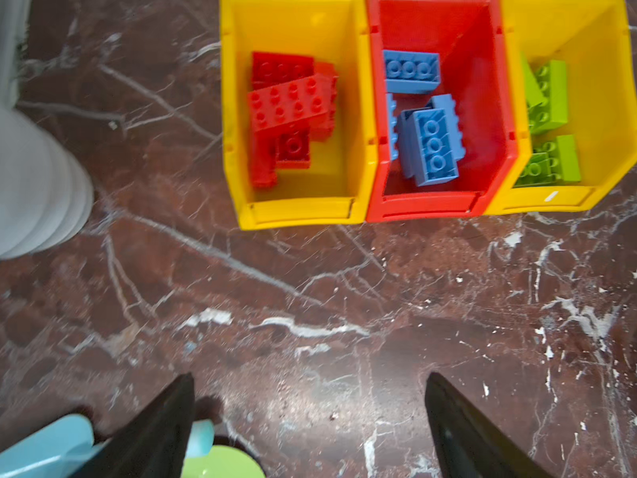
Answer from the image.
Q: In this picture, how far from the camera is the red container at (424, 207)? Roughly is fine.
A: Approx. 26 cm.
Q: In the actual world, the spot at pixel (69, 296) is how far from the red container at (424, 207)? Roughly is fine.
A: Approx. 36 cm.
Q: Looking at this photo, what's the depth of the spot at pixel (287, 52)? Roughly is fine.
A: Approx. 27 cm.
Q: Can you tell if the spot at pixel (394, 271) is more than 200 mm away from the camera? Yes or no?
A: Yes.
